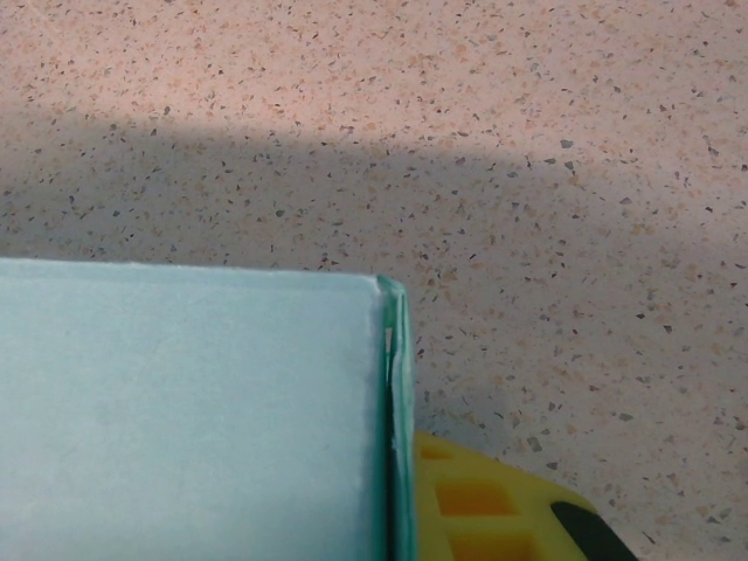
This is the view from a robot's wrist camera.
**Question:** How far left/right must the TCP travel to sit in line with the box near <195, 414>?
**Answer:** left by 2.3 centimeters

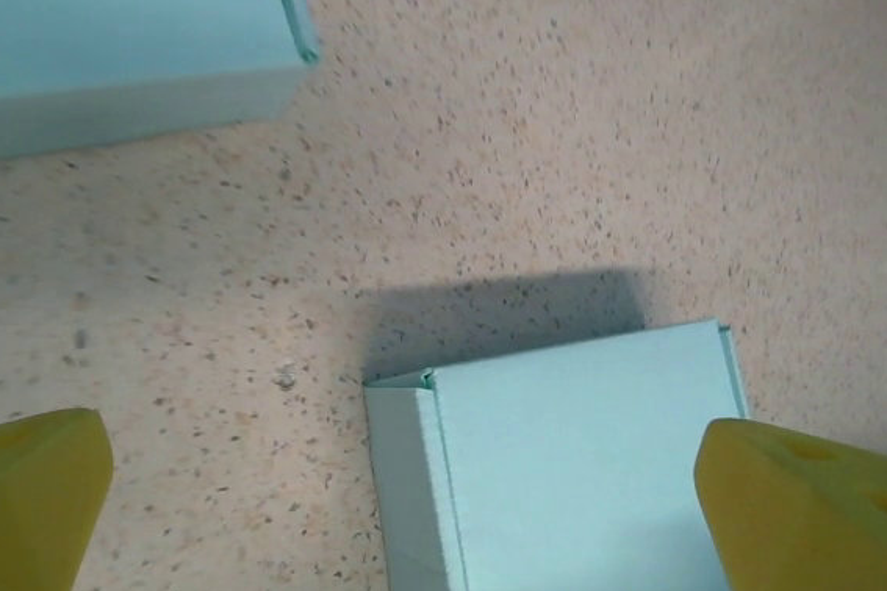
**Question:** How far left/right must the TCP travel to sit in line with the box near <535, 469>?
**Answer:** right by 4.2 centimeters

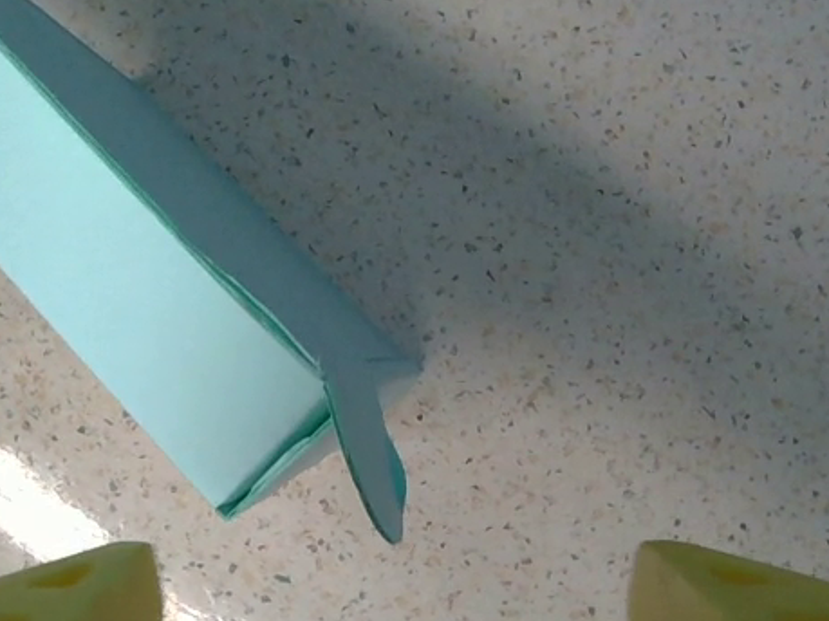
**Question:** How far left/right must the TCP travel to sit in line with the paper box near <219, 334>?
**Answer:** left by 3.5 centimeters

